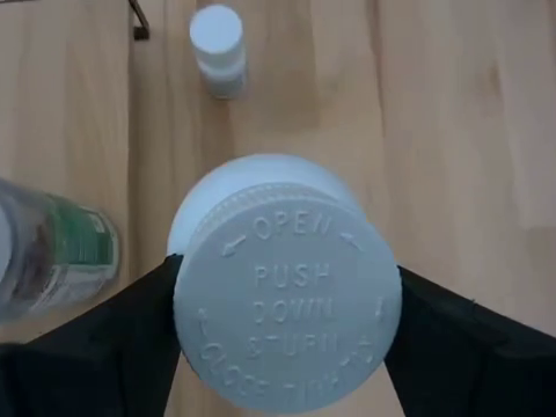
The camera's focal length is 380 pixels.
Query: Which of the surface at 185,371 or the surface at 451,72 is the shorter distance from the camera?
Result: the surface at 185,371
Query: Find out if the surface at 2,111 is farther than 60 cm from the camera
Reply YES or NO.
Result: NO
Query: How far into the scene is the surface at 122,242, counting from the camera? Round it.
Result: 24 cm
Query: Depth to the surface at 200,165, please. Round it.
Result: 28 cm
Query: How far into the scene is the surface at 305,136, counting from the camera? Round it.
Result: 29 cm
